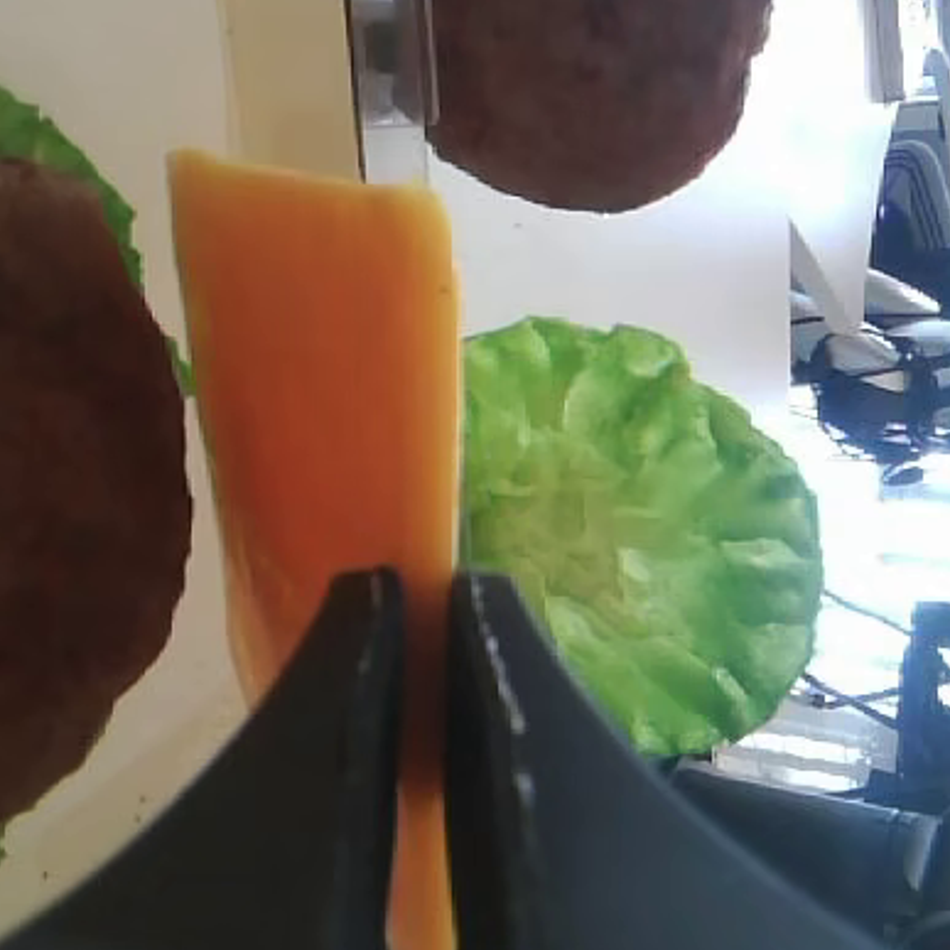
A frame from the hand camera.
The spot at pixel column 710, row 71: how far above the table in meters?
0.086

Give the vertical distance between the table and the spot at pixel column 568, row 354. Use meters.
0.046

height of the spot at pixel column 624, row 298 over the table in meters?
0.000

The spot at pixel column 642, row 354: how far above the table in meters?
0.064

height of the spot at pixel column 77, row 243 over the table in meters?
0.041

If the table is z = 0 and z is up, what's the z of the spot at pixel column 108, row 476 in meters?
0.041

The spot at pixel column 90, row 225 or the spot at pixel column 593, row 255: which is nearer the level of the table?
spot at pixel column 593, row 255

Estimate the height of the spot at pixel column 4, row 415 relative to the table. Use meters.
0.040

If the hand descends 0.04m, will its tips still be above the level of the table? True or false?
True

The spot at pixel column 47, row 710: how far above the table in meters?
0.041

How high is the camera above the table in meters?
0.162

